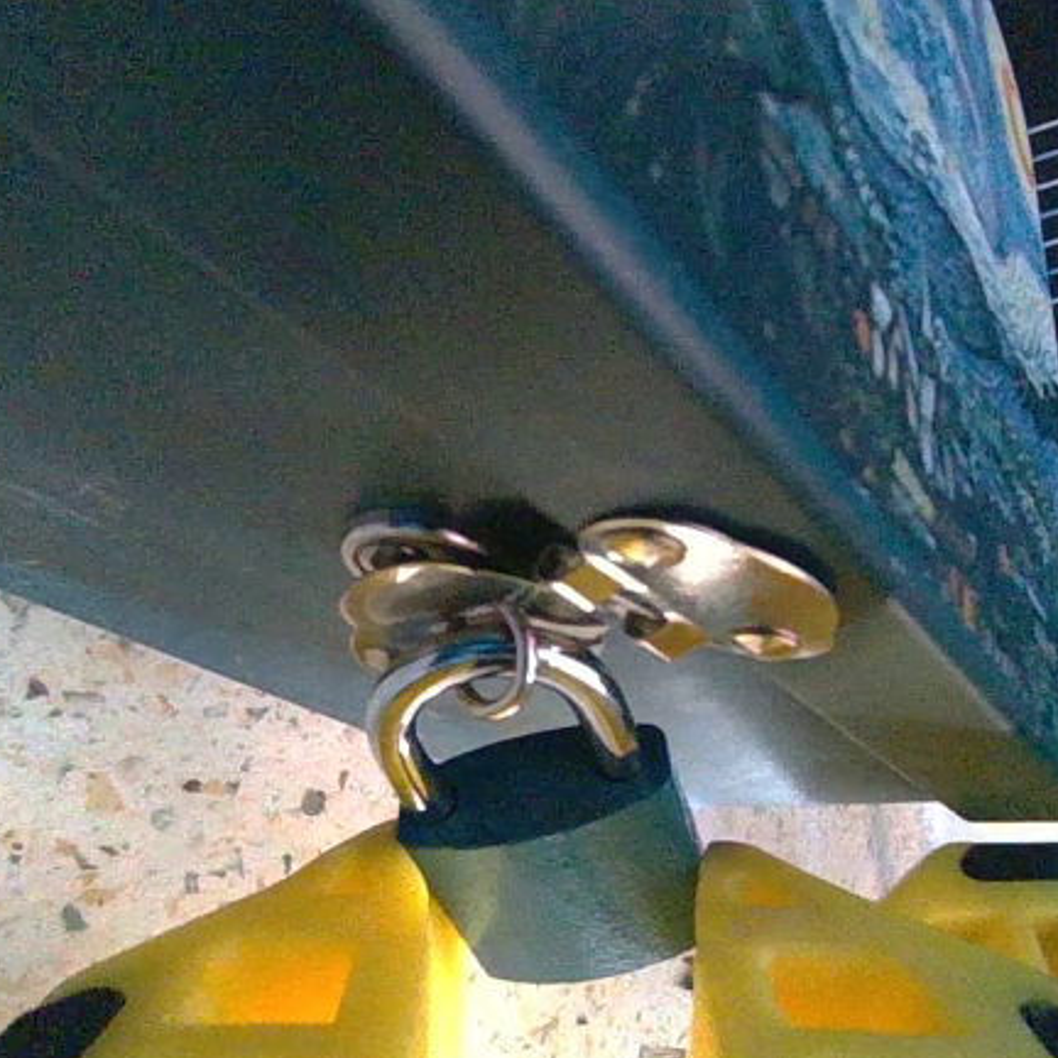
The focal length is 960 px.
The width across the padlock works out to 23 mm.
The estimated depth of the padlock from the camera is 78 mm.
